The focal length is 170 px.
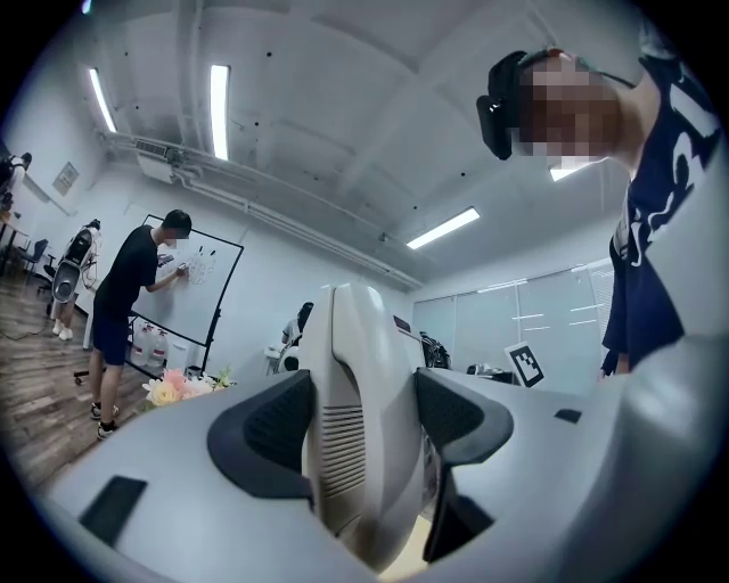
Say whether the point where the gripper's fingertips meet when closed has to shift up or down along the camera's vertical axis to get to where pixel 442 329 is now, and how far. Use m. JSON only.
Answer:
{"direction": "down", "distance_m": 0.758}

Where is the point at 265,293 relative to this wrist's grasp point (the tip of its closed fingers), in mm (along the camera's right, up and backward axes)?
(-1725, -18, -2669)

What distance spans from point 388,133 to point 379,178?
32.17 inches

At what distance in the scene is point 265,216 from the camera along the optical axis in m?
2.58

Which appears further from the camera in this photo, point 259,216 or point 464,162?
point 259,216

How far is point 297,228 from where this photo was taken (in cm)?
275.8

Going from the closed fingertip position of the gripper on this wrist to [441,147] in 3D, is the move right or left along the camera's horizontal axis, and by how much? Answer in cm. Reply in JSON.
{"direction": "right", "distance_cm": 113.6}

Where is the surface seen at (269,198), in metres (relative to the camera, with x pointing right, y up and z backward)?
(-1.901, 1.823, -2.976)

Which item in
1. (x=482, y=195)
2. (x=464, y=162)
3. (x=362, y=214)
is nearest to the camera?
(x=464, y=162)

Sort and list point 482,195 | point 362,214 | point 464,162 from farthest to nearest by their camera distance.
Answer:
point 362,214
point 482,195
point 464,162

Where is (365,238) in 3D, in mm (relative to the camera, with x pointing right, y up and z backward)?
(24, 1179, -3904)

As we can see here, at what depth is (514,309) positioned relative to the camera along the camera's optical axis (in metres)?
2.14

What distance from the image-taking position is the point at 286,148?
2.30 meters

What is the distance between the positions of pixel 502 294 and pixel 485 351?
0.97m

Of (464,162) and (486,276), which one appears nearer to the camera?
(464,162)

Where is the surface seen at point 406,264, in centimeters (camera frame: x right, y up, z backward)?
(109.1, 63.6, -436.7)

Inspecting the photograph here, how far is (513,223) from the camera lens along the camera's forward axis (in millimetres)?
2560

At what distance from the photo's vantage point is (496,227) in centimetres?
284.6

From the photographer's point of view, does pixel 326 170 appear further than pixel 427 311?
No

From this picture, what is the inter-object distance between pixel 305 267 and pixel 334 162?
1.99 metres

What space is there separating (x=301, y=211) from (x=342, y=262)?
1399 mm

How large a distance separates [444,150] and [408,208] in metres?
1.35

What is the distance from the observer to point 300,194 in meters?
3.06

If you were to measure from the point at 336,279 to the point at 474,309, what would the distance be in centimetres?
271.3

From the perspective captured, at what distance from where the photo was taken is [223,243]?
1267mm

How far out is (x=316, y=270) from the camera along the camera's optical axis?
3331 millimetres

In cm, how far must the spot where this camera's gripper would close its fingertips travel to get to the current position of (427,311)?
394.5
